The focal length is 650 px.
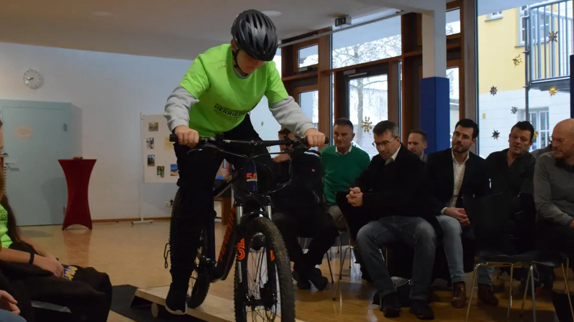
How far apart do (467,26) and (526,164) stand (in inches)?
139

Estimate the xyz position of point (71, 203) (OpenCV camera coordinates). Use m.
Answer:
(-3.19, 0.63, 9.74)

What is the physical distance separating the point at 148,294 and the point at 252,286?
1.32 m

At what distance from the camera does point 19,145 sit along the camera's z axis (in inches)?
411

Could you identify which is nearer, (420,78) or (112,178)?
(420,78)

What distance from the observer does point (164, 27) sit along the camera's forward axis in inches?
368

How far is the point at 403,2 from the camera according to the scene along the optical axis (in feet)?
22.6

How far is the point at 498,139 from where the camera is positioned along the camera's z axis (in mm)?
7244

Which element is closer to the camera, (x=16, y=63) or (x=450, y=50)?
(x=450, y=50)

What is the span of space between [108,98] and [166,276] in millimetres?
6658

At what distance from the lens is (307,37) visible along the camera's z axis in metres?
9.81

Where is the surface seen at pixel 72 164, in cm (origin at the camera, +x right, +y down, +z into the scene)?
(-316, 5, 969)

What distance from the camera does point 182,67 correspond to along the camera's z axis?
12.0 metres

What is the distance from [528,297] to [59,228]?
307 inches

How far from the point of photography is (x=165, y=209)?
464 inches

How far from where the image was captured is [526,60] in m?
6.83

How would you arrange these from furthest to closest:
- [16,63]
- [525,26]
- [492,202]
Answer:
[16,63] → [525,26] → [492,202]

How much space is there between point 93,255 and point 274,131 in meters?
6.23

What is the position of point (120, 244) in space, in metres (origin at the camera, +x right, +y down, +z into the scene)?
(-1.94, 0.98, 7.69)

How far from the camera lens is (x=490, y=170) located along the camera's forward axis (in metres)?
4.47

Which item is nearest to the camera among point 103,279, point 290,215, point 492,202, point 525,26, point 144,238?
point 103,279

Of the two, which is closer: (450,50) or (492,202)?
(492,202)

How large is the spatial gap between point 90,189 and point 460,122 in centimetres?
813
